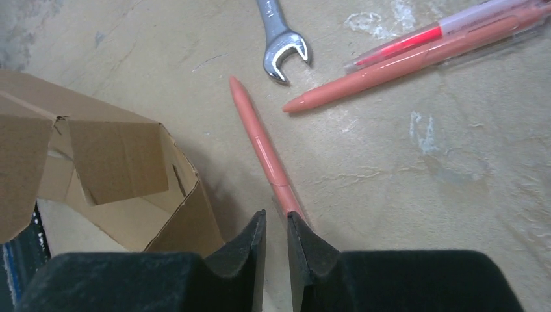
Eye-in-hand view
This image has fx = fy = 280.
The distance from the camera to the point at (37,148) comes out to 0.103 meters.
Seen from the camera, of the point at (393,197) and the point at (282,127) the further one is the point at (282,127).
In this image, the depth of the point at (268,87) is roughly 0.199 meters.
